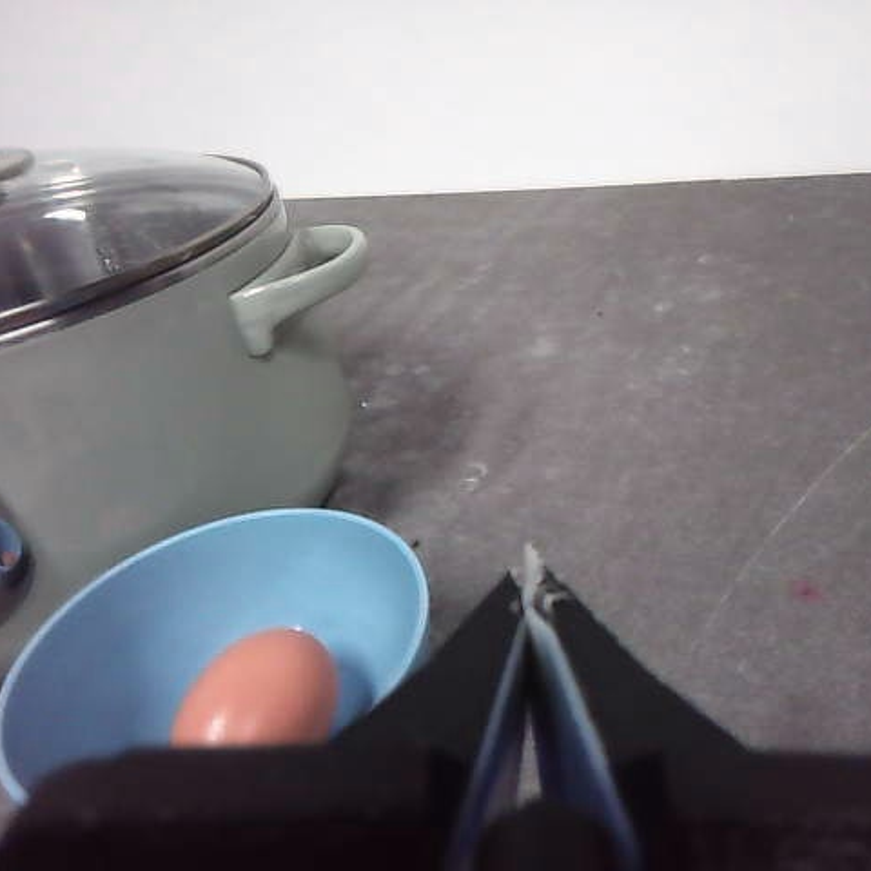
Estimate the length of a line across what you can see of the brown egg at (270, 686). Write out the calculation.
Physical size ≈ 4.4 cm
Edge pixels: (187, 689), (338, 685)
Apparent size = √((338 - 187)² + (689 - 685)²) = 151 px
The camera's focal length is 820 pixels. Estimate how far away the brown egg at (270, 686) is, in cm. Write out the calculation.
Depth = focal length · physical size / apparent size = 820 · 4.4 / 151 = 23.9 cm
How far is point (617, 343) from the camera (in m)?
0.486
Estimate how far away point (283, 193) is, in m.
0.867
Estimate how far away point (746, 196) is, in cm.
68.2
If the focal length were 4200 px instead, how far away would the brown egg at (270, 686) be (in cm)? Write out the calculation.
Depth = focal length · physical size / apparent size = 4200 · 4.4 / 151 = 122.4 cm
